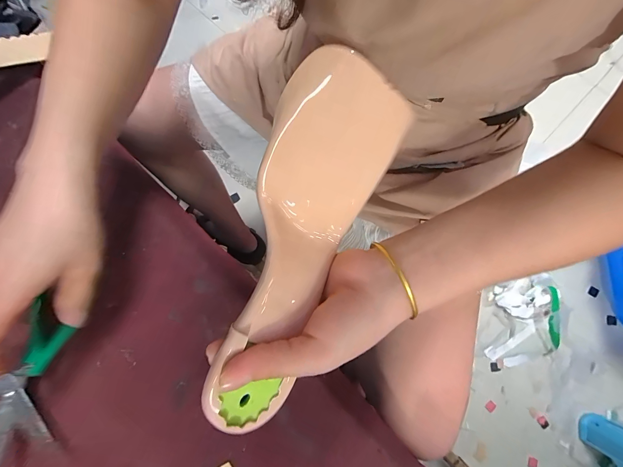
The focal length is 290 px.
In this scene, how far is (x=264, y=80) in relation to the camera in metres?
0.39

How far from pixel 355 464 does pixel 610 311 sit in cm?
111.0

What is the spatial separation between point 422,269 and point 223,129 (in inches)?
14.82

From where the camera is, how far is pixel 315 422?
26.9 cm

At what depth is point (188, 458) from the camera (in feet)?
0.86

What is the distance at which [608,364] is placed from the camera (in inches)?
34.45

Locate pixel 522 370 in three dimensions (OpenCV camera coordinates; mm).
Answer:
(661, 430, 919)

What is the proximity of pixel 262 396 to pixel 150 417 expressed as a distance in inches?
6.40

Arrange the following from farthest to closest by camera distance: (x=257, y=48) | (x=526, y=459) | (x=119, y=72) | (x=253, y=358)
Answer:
(x=526, y=459) > (x=257, y=48) > (x=119, y=72) > (x=253, y=358)

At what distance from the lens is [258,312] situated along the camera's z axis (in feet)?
0.59

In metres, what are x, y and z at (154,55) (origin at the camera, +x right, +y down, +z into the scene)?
(-0.147, -0.167, 0.274)

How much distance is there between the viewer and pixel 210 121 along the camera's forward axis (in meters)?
0.44

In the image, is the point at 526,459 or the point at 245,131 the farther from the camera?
the point at 526,459

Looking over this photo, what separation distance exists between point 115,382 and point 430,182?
0.39 meters

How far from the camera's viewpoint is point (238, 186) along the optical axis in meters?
1.00

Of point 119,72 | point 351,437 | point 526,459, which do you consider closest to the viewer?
point 119,72

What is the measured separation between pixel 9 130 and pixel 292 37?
1.187 feet

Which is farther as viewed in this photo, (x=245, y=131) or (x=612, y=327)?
(x=612, y=327)

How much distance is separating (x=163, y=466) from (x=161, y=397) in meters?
0.06

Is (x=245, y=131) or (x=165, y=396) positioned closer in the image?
(x=165, y=396)

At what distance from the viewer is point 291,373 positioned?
0.17 meters

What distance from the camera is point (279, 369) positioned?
16.4cm

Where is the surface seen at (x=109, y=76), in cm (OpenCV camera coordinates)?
(-15.9, -12.4, 23.0)
